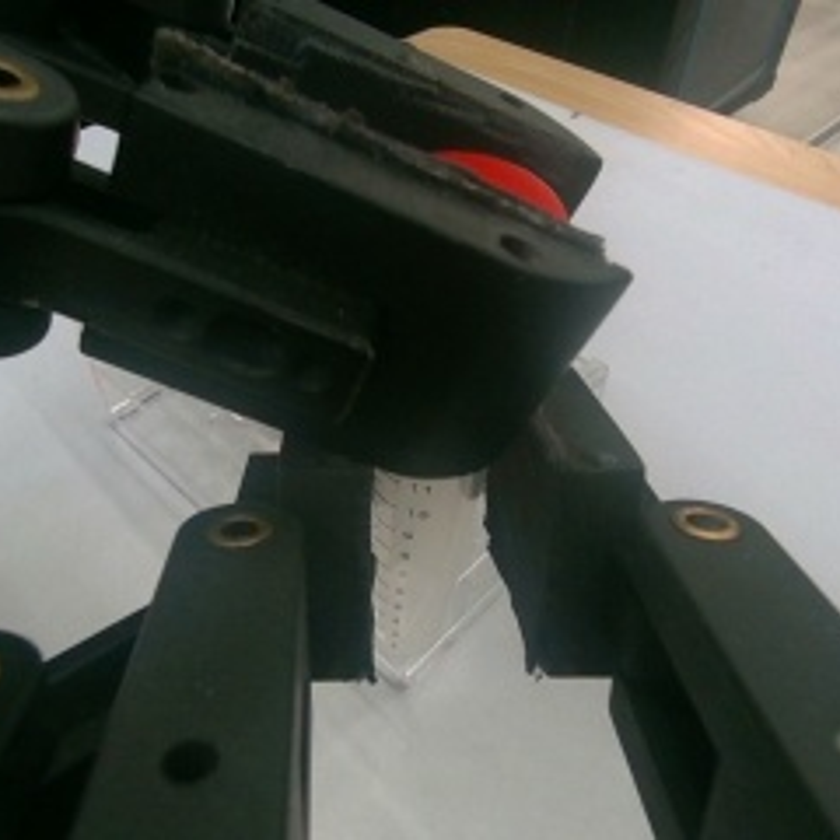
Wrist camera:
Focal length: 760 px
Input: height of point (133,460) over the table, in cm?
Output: ~0 centimeters
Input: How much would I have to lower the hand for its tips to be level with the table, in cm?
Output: ~12 centimeters
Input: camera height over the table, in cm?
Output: ~21 centimeters
